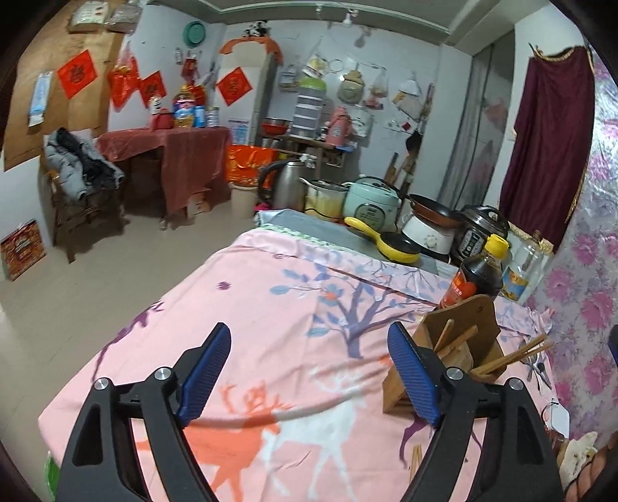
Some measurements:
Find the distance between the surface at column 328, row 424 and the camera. Approximately 10.4 in.
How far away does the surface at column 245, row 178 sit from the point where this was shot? Roughly 73.6 in.
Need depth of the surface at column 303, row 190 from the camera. It's about 37.2 in away.
